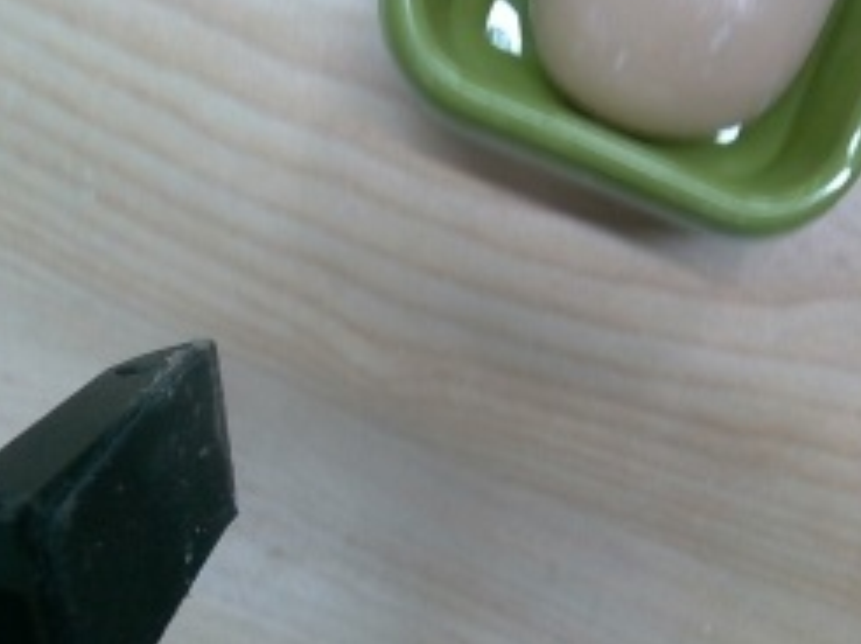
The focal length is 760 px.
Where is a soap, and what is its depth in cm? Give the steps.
Position in the image: (684, 19)
Edges: (533, 35), (817, 35)
Span in pixels = 817 − 533 = 284 px
Real span ≈ 5.1 cm
Depth = focal length × real span / span in pixels = 760 × 5.1 / 284 = 13.6 cm
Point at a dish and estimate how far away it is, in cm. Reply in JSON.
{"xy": [449, 71], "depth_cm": 13.1}
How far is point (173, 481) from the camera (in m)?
0.079
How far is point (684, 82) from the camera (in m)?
0.135
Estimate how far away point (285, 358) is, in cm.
17.6
